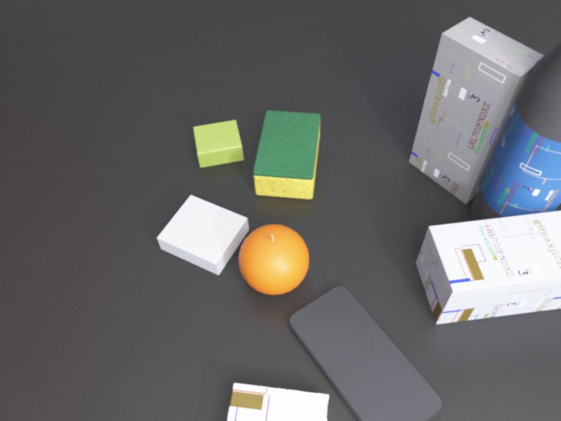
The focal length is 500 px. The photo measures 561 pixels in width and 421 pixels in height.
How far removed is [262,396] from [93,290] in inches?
8.44

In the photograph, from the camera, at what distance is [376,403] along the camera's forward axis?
0.432 m

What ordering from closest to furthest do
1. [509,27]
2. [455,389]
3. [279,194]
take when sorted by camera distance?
[455,389], [279,194], [509,27]

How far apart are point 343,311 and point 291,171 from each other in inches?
6.46

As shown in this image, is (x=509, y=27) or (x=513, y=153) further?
(x=509, y=27)

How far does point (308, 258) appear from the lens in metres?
0.487

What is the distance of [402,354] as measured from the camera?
1.500ft

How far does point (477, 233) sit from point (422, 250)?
0.057 metres

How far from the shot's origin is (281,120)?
0.603 meters

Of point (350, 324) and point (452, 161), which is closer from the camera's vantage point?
point (350, 324)

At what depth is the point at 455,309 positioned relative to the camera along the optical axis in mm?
459

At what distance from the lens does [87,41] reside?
783 mm

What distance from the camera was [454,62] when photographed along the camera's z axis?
47.5cm

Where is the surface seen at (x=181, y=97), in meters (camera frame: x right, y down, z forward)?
(-0.137, -0.156, 0.695)

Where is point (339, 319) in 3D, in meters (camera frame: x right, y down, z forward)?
(0.056, 0.104, 0.480)

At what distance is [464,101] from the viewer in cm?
49.0

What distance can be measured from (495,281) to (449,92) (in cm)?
19.1
